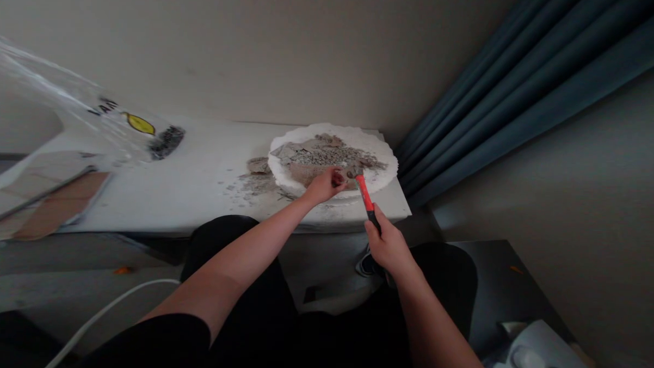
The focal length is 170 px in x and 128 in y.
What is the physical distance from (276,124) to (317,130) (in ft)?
0.782

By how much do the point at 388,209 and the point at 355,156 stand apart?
268 mm

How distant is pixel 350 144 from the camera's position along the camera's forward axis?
24.51 inches

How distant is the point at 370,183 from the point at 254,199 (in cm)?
36.9

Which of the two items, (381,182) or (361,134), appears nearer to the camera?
(381,182)

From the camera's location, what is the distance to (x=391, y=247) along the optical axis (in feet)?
0.873

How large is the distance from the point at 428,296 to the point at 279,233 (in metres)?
0.282

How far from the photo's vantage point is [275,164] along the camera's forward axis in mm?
539

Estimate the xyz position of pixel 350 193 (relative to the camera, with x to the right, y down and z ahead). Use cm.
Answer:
(7.0, 3.7, 49.2)

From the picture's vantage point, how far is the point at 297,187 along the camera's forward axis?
495mm

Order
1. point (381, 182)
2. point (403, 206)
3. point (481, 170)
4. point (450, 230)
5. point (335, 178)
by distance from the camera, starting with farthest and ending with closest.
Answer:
point (450, 230)
point (481, 170)
point (403, 206)
point (381, 182)
point (335, 178)

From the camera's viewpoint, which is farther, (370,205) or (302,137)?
(302,137)

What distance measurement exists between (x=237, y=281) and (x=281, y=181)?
0.303 meters

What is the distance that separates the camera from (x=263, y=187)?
60.0 cm

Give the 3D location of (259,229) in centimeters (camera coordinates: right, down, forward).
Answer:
(-12.6, 11.4, 33.8)

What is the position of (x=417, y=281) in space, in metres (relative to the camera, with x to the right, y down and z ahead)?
(0.135, 0.194, 0.241)

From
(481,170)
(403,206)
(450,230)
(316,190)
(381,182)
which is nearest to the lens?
(316,190)

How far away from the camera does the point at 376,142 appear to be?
0.652 meters

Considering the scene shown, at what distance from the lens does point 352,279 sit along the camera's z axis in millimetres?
782

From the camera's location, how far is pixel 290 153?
0.559 metres

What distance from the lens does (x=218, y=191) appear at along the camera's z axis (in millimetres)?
592

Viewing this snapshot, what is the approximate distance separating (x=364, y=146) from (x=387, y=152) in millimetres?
91
